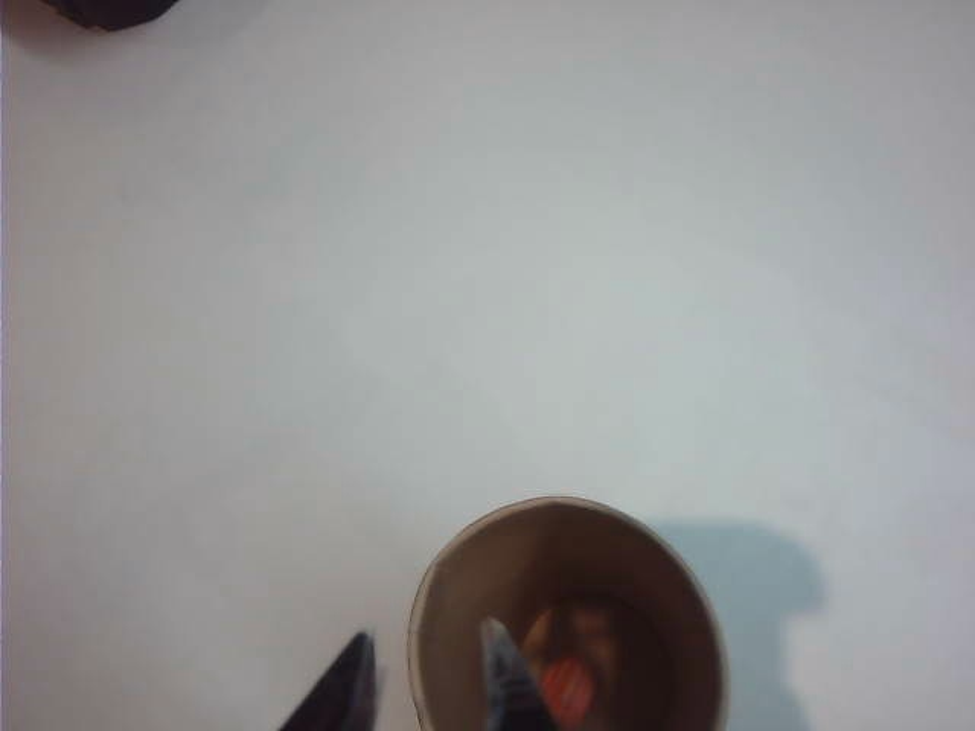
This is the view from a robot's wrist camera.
What does the arm have to do, in the gripper's frame, to bring its fingertips to the orange die in inches? Answer in a sentence.
Go 1.2 inches right, 5.3 inches down and 3.2 inches forward.
do i go right to grab the cup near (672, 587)? Reply YES or NO.
YES.
Does the TCP fall short of the cup after 1 inch along its heading? Reply YES or NO.
YES.
